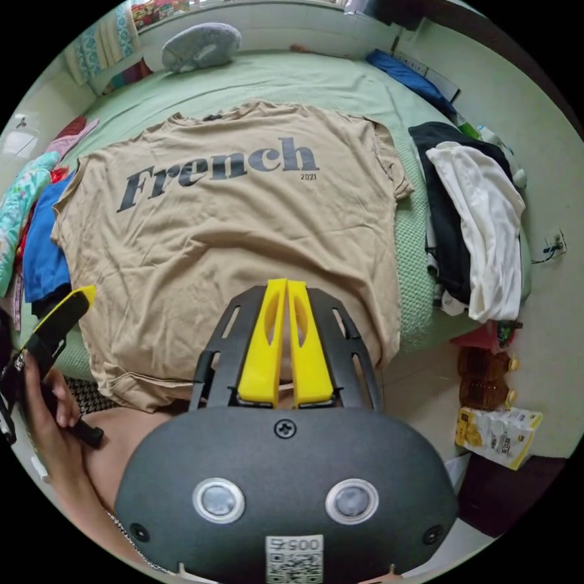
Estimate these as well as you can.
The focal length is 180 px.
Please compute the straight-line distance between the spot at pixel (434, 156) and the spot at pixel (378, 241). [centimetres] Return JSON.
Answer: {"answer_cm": 18.8}
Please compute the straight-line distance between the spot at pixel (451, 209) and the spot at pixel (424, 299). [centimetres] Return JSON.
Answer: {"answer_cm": 14.4}
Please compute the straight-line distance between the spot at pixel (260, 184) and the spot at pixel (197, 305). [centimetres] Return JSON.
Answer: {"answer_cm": 19.1}
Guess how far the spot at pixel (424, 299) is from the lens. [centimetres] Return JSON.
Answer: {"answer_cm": 22.6}
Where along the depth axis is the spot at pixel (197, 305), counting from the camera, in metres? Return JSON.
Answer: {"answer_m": 0.209}
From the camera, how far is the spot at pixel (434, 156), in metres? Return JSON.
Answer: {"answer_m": 0.191}
